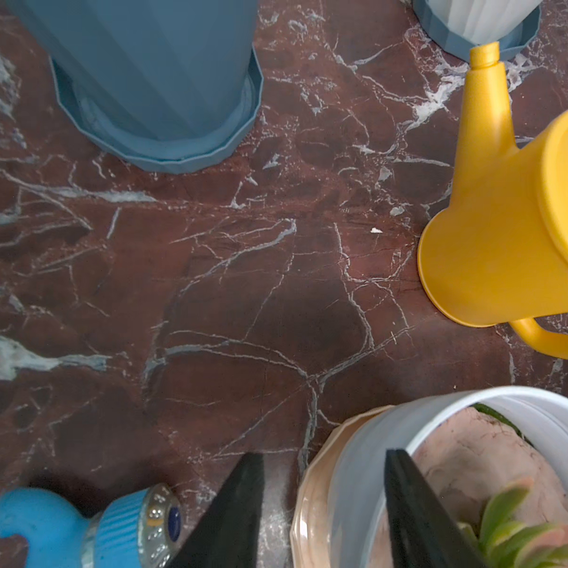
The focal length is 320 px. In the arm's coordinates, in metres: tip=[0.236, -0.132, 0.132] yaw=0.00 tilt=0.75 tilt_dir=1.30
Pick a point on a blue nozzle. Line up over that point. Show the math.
Blue nozzle: at (81, 528)
Where the gripper would land: (279, 412)
Offset right in the picture: about -0.098 m
Offset up in the picture: about -0.046 m
Picture right, in the arm's axes = (cos(yaw), sin(yaw)) = (cos(0.00), sin(0.00)) = (1.000, 0.000)
Picture up, in the arm's axes = (-sin(yaw), cos(yaw)) = (0.000, 1.000)
Move = offset right * picture right + offset up * picture up = -0.098 * (1.000, 0.000) + (-0.046) * (0.000, 1.000) = (-0.098, -0.046) m
Goal = tip + move = (0.236, -0.132) + (-0.098, -0.046) = (0.138, -0.178) m
Length of the move = sqrt((-0.098)^2 + (-0.046)^2) = 0.108 m
Lined up already (within 0.02 m)? 0.108 >= 0.02, so no
